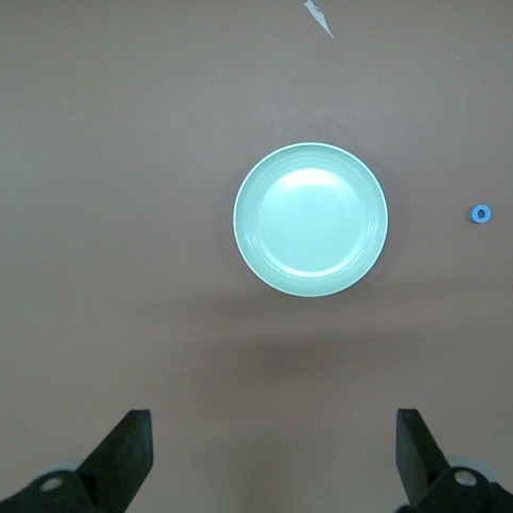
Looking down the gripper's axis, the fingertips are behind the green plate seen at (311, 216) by 39.7 centimeters.
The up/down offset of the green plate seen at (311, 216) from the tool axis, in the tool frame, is 8.7 centimeters up.
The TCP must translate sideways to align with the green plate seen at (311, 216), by 2.3 centimeters right.
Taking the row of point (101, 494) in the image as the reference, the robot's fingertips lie above it.
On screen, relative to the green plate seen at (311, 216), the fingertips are lower.
